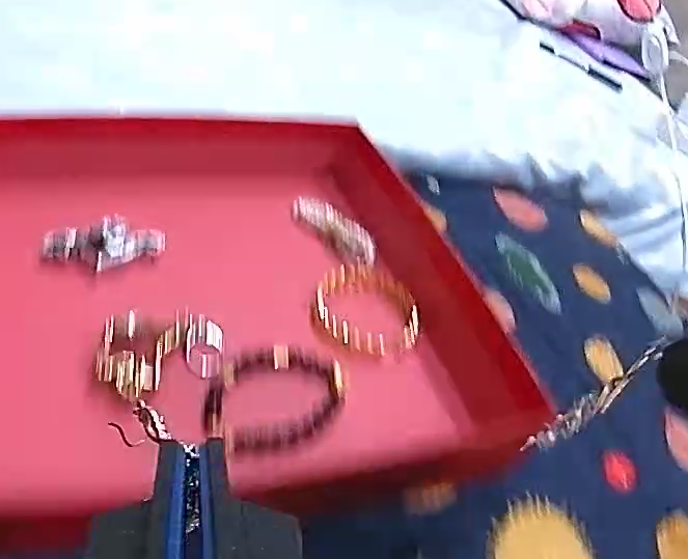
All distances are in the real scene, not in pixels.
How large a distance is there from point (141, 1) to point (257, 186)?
247mm

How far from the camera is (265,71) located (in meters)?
0.474

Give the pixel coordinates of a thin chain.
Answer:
(156, 427)

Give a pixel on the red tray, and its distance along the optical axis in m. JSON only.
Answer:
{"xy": [437, 288], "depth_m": 0.350}

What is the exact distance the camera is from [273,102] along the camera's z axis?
44.1 centimetres

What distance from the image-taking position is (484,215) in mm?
478

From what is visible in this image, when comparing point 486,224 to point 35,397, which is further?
point 486,224

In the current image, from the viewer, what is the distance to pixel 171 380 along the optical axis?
0.281 m

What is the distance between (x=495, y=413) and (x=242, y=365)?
0.417 ft

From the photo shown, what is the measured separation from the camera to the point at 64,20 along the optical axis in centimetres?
44.5

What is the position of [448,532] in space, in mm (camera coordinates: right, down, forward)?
(51, 111, 269)

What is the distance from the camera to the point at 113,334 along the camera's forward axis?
0.906 feet

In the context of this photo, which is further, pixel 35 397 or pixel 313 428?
pixel 313 428

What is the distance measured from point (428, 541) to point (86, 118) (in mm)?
289

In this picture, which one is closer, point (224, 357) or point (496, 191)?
point (224, 357)

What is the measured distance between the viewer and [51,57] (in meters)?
0.397

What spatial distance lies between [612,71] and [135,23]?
788 millimetres

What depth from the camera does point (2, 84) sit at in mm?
356

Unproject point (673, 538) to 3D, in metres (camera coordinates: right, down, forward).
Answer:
(0.197, 0.141, 0.309)
